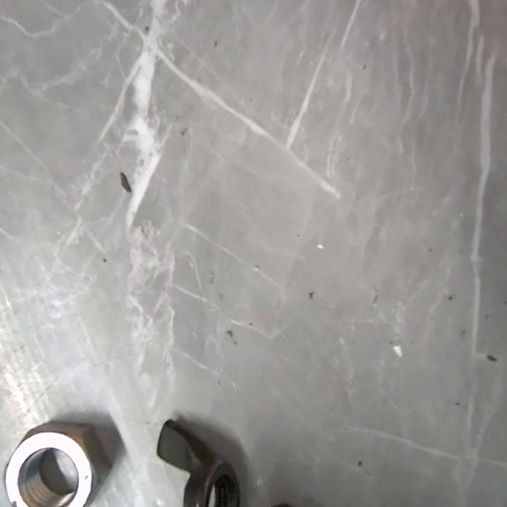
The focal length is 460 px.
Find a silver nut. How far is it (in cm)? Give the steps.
Pixel: (51, 475)
Edge pixels: (4, 475), (98, 475)
Apparent size = 98 - 4 = 94 px
Physical size ~ 2.5 cm
Distance = focal length * physical size / apparent size = 460 * 2.5 / 94 = 12.2 cm
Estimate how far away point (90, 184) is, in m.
0.141
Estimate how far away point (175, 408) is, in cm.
13.6
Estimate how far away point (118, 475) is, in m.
0.136
